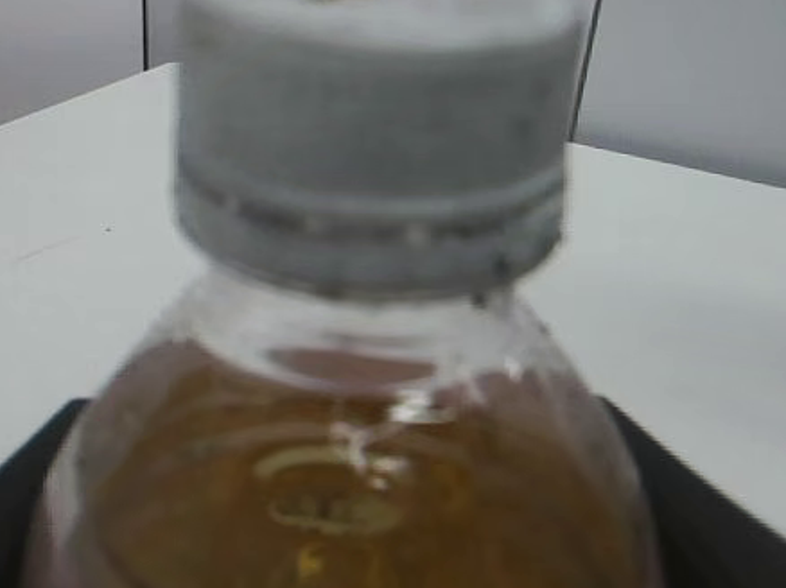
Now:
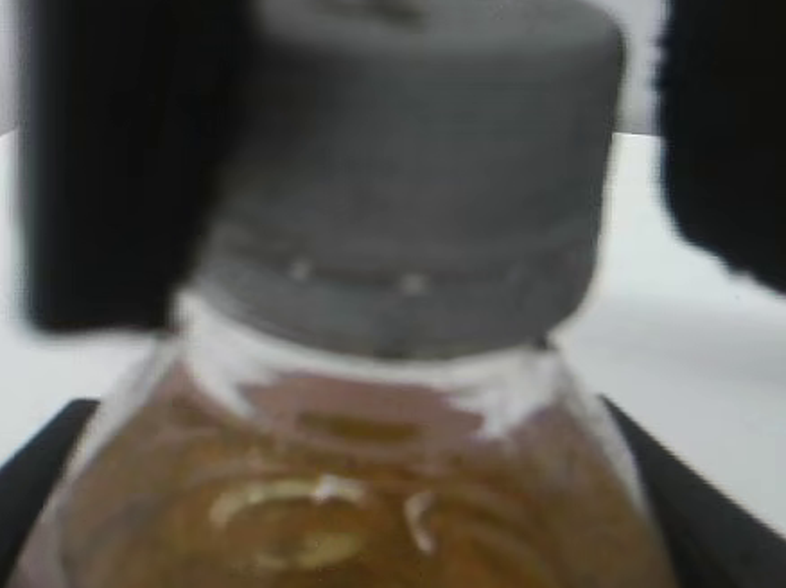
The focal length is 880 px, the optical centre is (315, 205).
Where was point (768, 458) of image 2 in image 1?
out of view
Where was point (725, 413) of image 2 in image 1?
[778, 466]
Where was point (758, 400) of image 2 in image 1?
out of view
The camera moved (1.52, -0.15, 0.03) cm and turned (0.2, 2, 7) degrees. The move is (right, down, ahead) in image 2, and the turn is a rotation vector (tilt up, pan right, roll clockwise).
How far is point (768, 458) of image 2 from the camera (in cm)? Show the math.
Match in image 1: out of view, so can't triangulate
Estimated depth ≈ 31.0 cm
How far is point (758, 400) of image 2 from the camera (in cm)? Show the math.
Match in image 1: out of view, so can't triangulate
Estimated depth ≈ 33.8 cm
